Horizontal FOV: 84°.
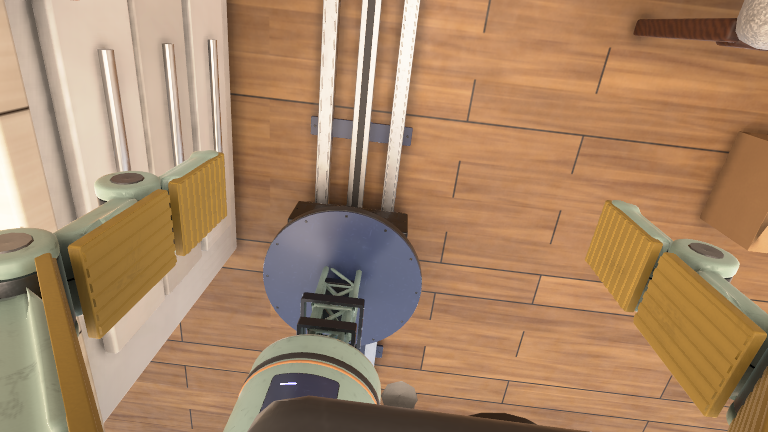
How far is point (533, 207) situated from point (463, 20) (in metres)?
0.644

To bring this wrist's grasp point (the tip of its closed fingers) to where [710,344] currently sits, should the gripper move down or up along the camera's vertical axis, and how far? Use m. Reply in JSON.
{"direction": "down", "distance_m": 0.042}

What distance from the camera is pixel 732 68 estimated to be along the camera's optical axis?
1.253 meters

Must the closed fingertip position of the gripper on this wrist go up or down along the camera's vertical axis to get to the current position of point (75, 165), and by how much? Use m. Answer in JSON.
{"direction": "up", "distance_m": 0.077}

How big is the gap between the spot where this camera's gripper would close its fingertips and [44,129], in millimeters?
702

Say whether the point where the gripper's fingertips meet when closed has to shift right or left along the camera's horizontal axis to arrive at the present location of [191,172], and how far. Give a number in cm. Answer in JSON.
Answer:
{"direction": "left", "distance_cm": 8.9}

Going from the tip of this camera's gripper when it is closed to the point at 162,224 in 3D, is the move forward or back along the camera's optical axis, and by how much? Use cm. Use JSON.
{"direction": "back", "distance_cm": 5.0}

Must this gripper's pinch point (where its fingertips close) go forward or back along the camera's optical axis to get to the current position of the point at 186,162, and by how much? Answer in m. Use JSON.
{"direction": "back", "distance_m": 0.023}

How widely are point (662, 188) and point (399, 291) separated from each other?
3.054ft

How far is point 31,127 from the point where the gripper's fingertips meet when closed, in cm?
59.6

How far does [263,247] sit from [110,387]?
0.738m

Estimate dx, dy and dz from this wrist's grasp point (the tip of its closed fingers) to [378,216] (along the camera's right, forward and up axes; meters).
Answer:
(-0.028, 1.047, -0.006)

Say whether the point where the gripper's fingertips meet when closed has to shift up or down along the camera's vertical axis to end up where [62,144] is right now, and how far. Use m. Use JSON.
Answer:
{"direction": "up", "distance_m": 0.108}

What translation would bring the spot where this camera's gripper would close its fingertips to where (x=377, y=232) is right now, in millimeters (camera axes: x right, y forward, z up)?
(-31, 1038, -52)

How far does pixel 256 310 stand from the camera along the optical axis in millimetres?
1704

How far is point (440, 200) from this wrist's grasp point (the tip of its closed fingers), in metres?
1.280

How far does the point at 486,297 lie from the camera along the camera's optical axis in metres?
1.624

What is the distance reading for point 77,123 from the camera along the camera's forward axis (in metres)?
0.672

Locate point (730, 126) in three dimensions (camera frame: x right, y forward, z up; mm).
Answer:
(1066, 1321, 275)

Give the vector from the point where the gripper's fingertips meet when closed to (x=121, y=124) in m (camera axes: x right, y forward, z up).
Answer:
(-0.471, 0.547, 0.156)
